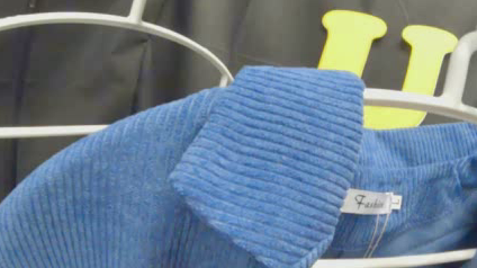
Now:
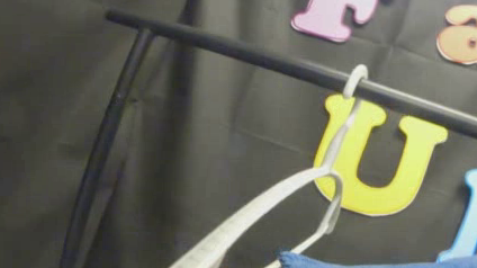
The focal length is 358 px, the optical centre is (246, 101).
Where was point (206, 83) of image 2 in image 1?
[204, 17]
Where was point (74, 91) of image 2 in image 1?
[82, 39]
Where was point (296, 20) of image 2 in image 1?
out of view
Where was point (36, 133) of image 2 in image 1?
[49, 78]
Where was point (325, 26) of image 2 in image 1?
out of view
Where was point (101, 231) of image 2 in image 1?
hidden
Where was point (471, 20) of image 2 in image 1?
out of view
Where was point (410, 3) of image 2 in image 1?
out of view
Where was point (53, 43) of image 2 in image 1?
out of view
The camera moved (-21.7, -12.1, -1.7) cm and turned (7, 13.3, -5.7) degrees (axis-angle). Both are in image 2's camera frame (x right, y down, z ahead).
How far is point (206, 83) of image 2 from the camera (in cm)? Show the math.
In image 1: (204, 17)
Lens distortion: too large to triangulate
Estimated depth ~ 100.2 cm
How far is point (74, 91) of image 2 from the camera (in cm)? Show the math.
In image 1: (82, 39)
Lens distortion: too large to triangulate
Estimated depth ~ 84.0 cm
